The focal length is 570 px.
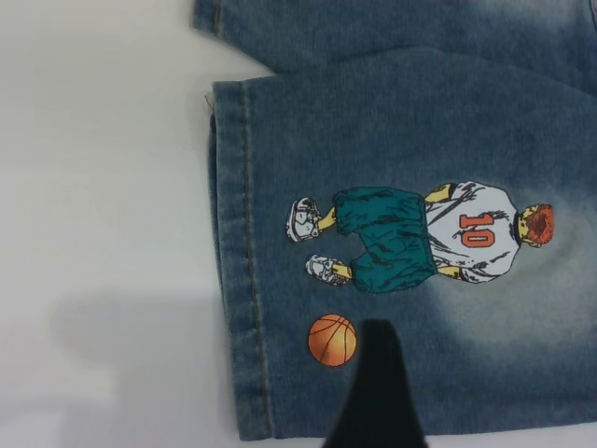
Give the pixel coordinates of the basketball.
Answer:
[333,341]

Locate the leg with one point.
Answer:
(420, 140)

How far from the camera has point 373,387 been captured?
3.80 inches

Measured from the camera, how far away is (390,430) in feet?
0.277

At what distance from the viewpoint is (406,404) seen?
3.64 inches
